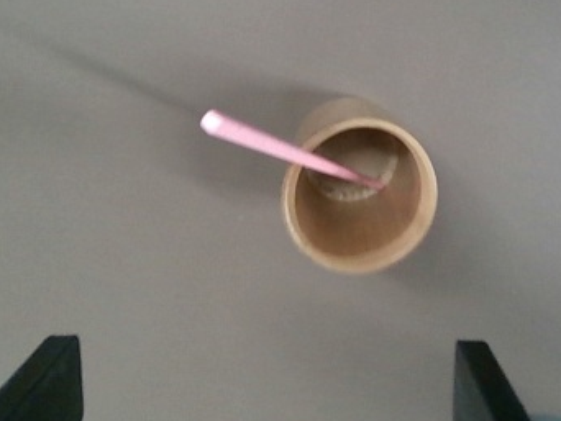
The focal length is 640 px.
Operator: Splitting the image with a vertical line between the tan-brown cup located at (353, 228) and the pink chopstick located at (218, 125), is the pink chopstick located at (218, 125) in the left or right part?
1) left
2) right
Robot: 1
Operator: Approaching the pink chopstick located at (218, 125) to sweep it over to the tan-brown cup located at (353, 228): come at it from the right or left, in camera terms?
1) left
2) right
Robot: 1
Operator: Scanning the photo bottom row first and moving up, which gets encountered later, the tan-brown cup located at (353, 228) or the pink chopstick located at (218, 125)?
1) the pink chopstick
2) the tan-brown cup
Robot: 1
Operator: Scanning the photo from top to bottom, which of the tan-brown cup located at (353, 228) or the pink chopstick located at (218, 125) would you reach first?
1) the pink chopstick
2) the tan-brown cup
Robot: 1
